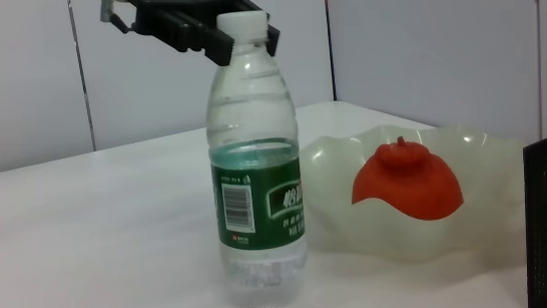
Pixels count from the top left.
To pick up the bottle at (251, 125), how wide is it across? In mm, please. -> 57 mm
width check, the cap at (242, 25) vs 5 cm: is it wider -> No
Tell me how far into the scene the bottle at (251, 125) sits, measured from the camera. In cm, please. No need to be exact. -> 39 cm
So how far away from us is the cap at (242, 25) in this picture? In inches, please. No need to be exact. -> 16 in
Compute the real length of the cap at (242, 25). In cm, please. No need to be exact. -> 3 cm
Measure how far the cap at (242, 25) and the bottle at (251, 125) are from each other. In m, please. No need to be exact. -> 0.07 m
